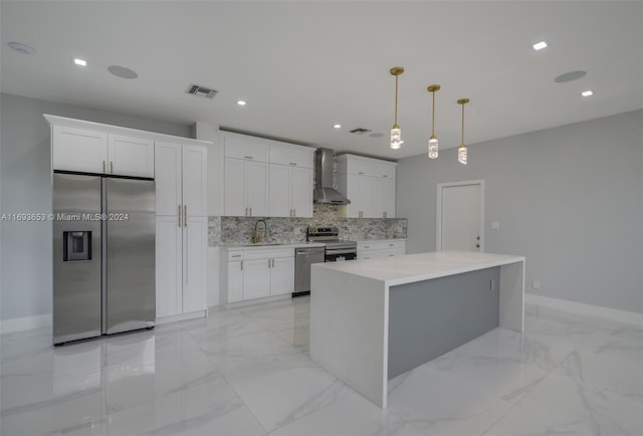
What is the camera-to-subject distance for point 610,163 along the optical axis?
12.9 feet

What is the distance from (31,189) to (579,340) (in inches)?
250

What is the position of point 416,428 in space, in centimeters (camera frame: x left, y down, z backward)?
(-59, 131, -187)

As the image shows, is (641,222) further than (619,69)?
Yes

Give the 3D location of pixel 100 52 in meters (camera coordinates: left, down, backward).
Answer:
(1.83, -1.37, -2.49)

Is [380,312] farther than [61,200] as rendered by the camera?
No

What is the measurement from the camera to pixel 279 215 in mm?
5086

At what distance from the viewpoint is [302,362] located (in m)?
2.73

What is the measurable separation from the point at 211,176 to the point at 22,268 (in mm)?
2366

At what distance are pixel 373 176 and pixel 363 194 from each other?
1.62 feet

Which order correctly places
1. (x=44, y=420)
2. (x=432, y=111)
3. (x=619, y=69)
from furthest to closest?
(x=432, y=111) > (x=619, y=69) > (x=44, y=420)

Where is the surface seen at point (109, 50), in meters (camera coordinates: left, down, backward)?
(1.74, -1.37, -2.46)

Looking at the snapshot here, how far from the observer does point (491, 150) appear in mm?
5094

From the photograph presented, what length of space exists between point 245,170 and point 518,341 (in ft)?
13.7

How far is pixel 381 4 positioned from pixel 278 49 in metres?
0.89

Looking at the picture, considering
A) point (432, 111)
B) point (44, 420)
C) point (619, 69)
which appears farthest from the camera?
point (432, 111)

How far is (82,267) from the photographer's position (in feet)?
10.2

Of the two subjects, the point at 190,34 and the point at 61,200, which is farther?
the point at 61,200

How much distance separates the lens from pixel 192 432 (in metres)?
1.82

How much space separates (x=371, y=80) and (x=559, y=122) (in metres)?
3.05

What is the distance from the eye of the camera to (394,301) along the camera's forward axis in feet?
7.86

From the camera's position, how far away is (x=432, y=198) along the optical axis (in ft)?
19.7

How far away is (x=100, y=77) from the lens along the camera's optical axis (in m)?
2.93
